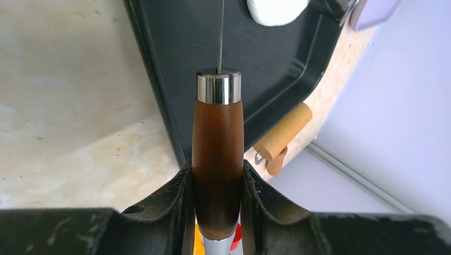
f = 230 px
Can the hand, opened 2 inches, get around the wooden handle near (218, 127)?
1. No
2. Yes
2. Yes
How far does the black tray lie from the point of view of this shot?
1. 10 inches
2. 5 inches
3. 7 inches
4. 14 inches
1. 10 inches
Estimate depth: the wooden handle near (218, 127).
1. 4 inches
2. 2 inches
1. 4 inches
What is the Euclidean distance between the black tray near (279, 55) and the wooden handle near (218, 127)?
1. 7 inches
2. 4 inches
1. 7 inches
